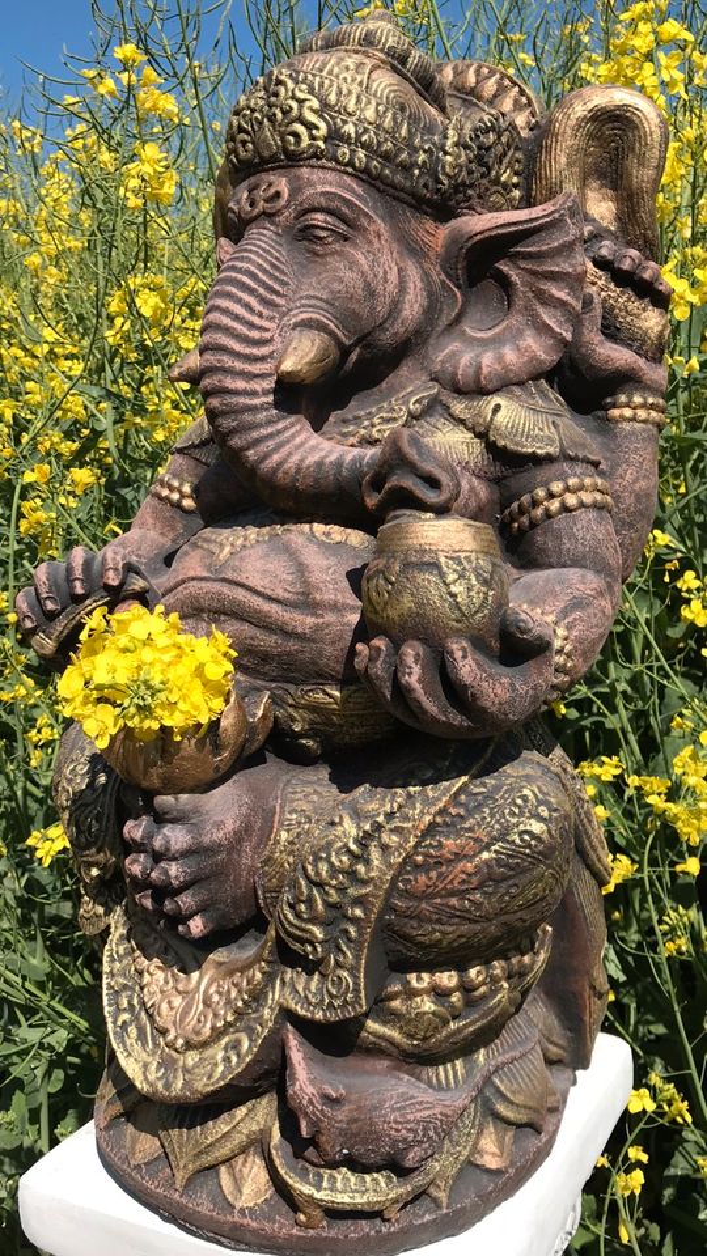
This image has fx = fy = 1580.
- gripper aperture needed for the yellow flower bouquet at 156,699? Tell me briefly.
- 9.6 centimeters wide.
